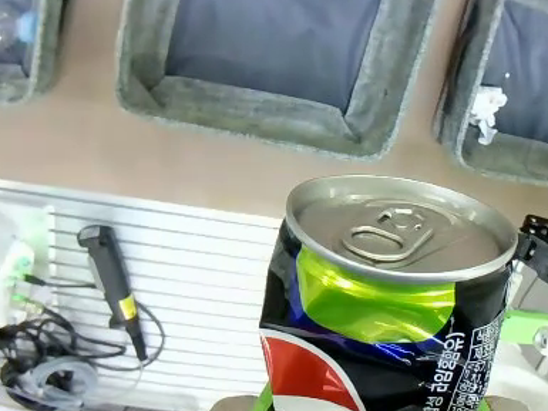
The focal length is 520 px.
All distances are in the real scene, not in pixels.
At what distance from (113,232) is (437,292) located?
2.496 feet

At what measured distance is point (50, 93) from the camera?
0.549 meters

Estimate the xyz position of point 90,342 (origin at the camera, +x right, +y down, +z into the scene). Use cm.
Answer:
(-33.3, 23.6, 86.4)

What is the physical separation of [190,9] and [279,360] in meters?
0.482

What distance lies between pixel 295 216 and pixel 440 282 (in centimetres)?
3.6

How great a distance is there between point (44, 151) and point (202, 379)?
546mm

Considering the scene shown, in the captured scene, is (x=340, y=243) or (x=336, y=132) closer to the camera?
(x=340, y=243)

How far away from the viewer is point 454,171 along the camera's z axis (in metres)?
0.617

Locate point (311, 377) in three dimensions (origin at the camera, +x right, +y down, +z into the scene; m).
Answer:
(0.007, 0.036, 0.103)

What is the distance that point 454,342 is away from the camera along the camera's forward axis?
92 mm

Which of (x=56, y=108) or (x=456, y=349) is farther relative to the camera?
(x=56, y=108)

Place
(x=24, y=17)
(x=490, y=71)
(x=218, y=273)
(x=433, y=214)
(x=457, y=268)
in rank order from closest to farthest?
(x=457, y=268) → (x=433, y=214) → (x=24, y=17) → (x=490, y=71) → (x=218, y=273)

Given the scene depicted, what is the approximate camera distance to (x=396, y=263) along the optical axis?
96 mm

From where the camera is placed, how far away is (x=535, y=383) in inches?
24.67

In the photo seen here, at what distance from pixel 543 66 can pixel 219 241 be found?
532mm

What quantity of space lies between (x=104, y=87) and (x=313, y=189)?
19.43 inches

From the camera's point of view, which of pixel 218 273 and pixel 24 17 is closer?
pixel 24 17

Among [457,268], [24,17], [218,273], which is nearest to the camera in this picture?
[457,268]

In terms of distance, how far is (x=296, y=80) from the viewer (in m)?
0.557

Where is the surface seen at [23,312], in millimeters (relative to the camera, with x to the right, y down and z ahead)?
(-426, 170, 787)

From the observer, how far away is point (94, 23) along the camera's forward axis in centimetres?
52.0

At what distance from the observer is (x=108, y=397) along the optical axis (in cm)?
94.5

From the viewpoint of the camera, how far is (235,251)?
0.819 metres
